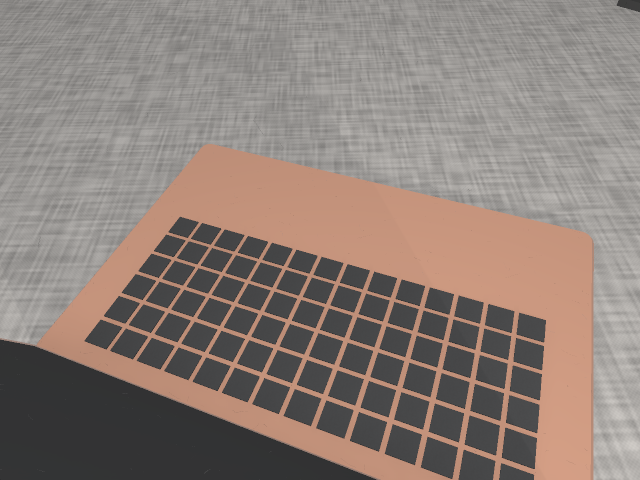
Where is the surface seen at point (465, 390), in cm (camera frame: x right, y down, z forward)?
(8.2, 8.5, 26.8)

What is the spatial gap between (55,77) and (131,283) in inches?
12.82

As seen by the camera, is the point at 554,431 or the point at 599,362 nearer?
the point at 554,431

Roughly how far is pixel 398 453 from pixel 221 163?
263 mm

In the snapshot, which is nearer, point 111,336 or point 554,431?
point 554,431

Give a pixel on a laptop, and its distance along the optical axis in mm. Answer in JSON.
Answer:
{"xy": [312, 340], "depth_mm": 291}

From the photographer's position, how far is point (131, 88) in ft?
1.637

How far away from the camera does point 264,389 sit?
270mm

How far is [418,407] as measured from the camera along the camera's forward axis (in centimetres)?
26.2

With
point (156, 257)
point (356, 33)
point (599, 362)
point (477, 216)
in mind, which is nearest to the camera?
point (599, 362)

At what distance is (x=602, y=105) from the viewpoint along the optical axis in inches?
18.37

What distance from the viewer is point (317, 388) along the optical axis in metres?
0.270

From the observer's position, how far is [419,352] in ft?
0.930

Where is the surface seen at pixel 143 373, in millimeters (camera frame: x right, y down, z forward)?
(-103, 78, 278)

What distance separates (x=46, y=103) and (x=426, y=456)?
47.9 centimetres

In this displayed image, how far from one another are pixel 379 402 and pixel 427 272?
0.323 feet

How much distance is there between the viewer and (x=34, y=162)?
423 millimetres

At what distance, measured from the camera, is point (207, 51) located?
0.547 meters
